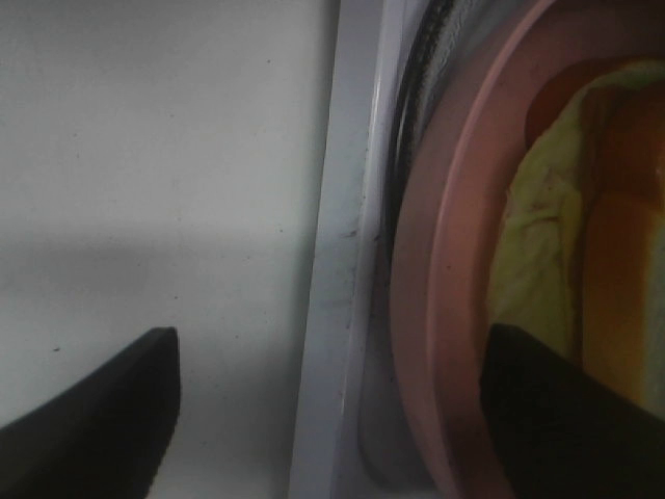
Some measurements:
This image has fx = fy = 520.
From where the picture was taken, the point at 249,90 is about 19.7 cm away.
The estimated depth of the point at 535,405 from the camera is 9.7 cm.
The distance between the lens and the point at 386,352 is 17.3 cm.
